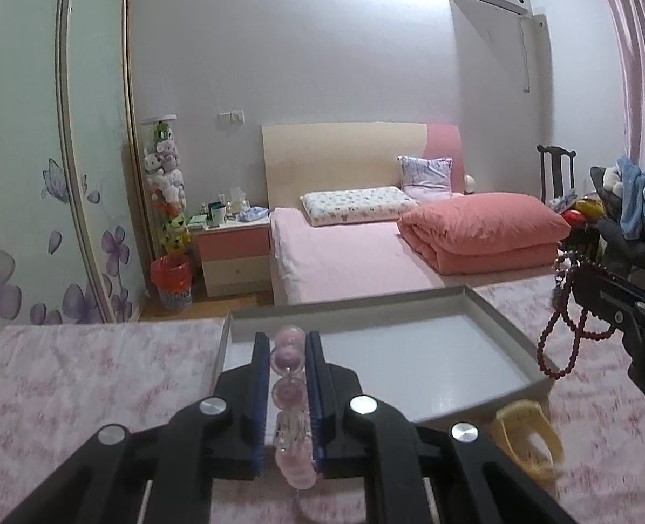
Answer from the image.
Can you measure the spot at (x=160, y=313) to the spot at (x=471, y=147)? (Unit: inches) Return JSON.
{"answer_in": 101.4}
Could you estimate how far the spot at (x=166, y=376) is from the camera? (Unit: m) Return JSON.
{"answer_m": 0.320}
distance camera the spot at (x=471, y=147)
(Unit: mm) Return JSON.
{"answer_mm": 2366}
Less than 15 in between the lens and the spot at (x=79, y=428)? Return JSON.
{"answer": true}
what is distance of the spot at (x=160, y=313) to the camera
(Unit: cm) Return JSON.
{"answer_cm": 185.1}
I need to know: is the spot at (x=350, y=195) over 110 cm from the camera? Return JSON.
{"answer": true}
